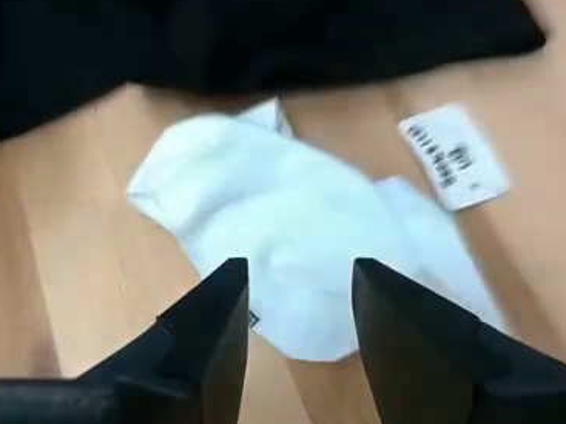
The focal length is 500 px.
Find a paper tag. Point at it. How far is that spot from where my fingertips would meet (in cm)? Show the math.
Where the fingertips would meet: at (301, 285), depth ≈ 11.0 cm
Paper tag: at (451, 145), depth ≈ 22.7 cm
Forward = object depth − fingertip depth = 22.7 − 11.0 = 11.7 cm
Right of the fingertips ≈ 7.9 cm
Down from the fingertips ≈ -4.3 cm
Total distance = √(forward² + right² + down²) = √(11.7² + 7.9² + (-4.3)²) = 14.8 cm
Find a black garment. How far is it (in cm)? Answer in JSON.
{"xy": [216, 5], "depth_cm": 21.3}
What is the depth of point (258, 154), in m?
0.21
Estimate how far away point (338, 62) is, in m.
0.23
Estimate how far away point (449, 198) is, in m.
0.22
